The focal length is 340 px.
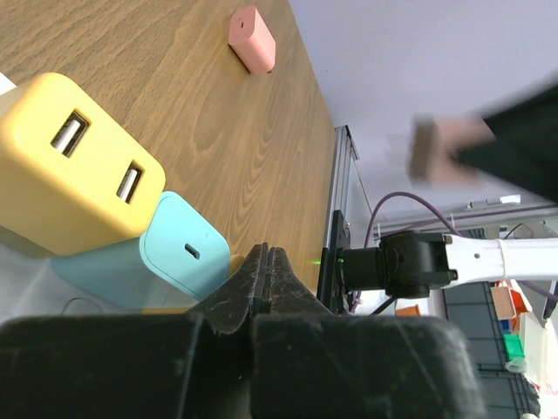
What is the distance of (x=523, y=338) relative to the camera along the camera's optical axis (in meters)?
1.964

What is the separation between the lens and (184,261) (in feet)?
0.356

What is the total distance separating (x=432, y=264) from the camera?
42.8 cm

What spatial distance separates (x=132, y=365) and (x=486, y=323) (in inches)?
99.59

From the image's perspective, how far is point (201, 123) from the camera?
0.253 m

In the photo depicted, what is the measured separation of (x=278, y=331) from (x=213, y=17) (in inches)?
12.49

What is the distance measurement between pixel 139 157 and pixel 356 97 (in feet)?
1.977

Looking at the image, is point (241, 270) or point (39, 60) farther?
point (39, 60)

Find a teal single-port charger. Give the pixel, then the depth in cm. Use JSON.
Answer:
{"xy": [183, 253], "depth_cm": 10.8}

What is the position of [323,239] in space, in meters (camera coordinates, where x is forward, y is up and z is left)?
(0.482, -0.035, -0.059)

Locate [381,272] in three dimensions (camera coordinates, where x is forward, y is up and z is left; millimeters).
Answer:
(456, -78, -134)

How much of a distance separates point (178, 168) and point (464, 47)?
0.531m

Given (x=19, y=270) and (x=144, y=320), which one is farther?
(x=19, y=270)

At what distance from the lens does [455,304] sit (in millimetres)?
2249

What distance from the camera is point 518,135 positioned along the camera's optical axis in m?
0.203

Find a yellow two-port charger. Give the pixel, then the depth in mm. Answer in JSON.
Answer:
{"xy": [74, 170], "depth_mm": 75}

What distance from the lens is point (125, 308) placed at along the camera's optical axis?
13.3cm

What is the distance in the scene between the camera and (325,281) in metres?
0.460

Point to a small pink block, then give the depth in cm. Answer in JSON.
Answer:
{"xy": [253, 39], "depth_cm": 30.1}

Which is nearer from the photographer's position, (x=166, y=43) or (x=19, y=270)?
(x=19, y=270)
